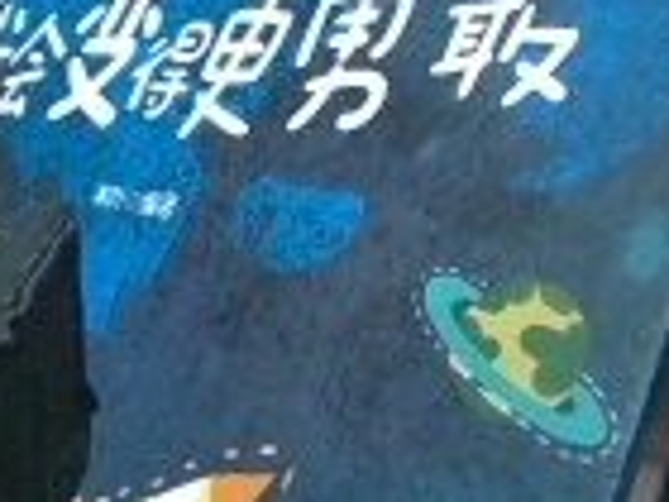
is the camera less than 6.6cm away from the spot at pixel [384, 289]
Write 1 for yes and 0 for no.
0
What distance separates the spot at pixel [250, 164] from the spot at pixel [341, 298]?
4.1cm
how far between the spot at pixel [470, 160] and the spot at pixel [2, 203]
10.9cm
